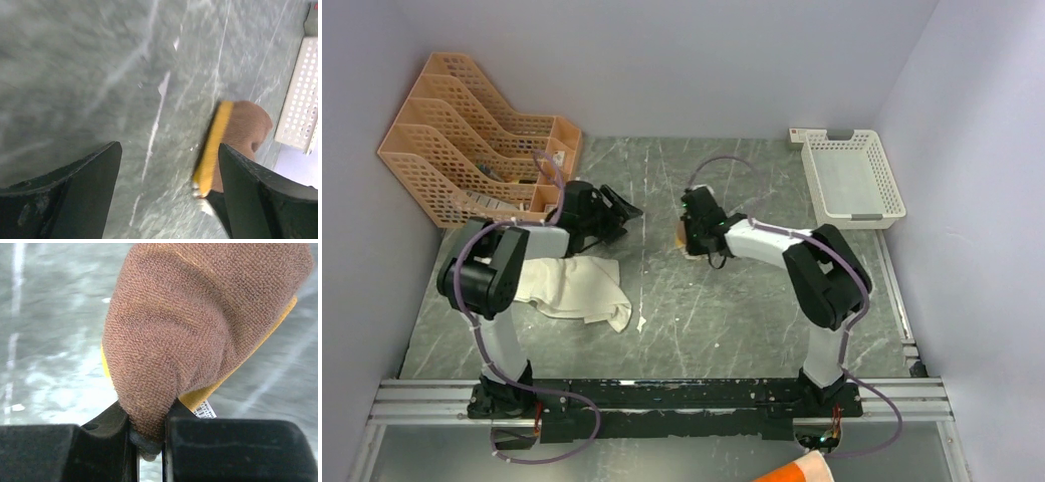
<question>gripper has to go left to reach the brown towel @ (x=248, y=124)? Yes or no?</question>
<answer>No.</answer>
